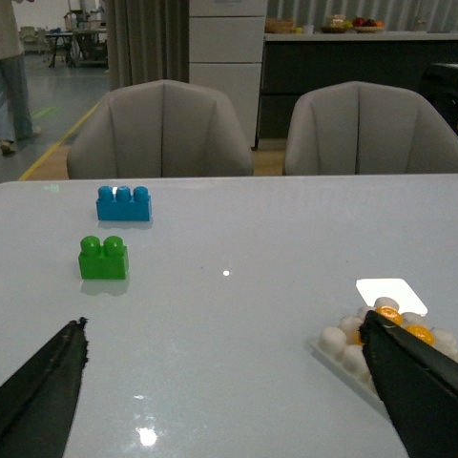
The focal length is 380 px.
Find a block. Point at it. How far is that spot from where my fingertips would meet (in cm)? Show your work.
Where the fingertips would meet: at (212, 314), depth ~ 10.2 cm
Block: at (119, 207), depth ~ 68.7 cm
Forward = object depth - fingertip depth = 68.7 - 10.2 = 58.5 cm
Right of the fingertips ~ -11.6 cm
Down from the fingertips ~ -7.0 cm
Total distance = sqrt(forward**2 + right**2 + down**2) = sqrt(58.5**2 + (-11.6)**2 + (-7.0)**2) = 60.0 cm
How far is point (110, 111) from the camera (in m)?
1.02
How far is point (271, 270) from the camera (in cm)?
56.7
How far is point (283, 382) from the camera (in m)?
0.40
